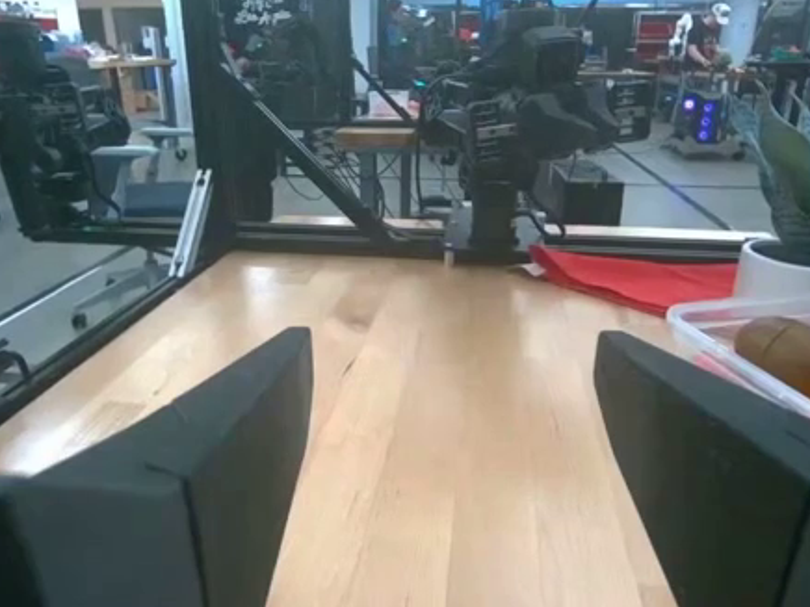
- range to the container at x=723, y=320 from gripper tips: 42.7 centimeters
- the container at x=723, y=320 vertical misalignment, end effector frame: down: 14.4 centimeters
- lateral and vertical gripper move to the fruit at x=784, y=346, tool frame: right: 23.6 centimeters, then down: 12.6 centimeters
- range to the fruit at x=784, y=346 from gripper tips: 36.3 centimeters
